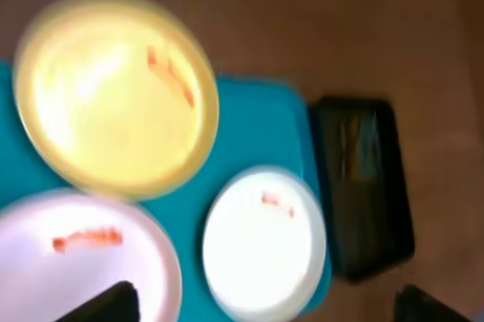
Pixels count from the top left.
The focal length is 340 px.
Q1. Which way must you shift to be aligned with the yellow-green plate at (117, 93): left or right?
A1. left

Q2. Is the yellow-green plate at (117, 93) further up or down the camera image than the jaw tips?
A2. up

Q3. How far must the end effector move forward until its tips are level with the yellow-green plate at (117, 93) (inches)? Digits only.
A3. 10.3

